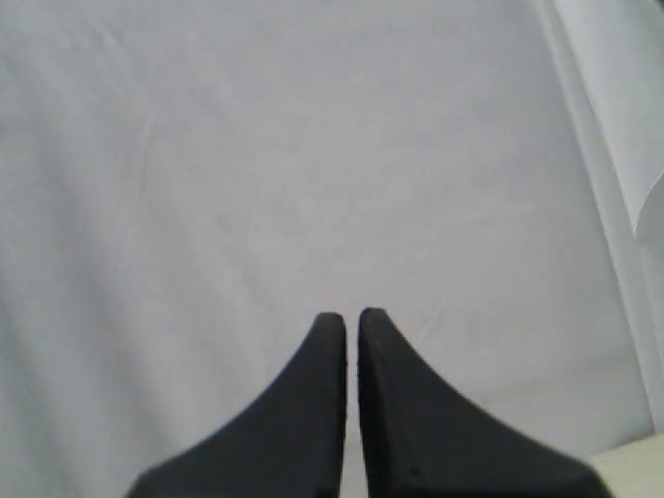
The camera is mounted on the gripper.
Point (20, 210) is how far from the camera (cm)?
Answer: About 59.3 centimetres.
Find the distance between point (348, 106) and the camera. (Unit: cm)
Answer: Depth: 61.7 centimetres.
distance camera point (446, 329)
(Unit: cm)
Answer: Close to 63.1 centimetres.
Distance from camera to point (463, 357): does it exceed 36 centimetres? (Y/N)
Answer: Y
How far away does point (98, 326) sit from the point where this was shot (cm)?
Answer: I'd say 60.0 centimetres.
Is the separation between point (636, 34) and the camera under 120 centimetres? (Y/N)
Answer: Y
